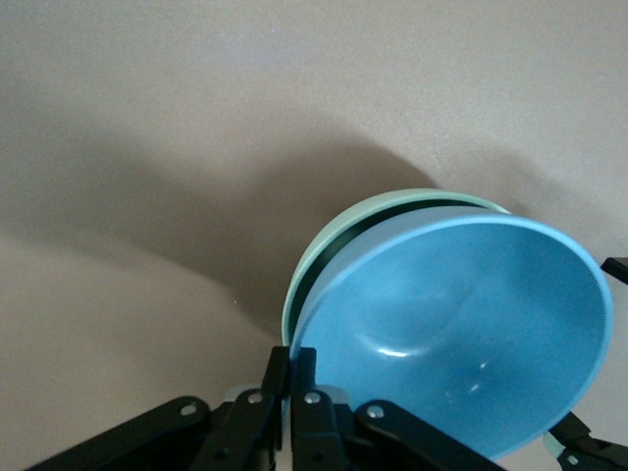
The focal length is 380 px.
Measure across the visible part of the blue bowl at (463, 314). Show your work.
Physical size ≈ 11.4 cm
Opposite edges: (323, 270), (598, 371)
Size in the image = √((598 − 323)² + (371 − 270)²) = 293 px
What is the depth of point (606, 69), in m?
0.20
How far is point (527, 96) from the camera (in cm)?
20.2
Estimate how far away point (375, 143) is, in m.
0.20
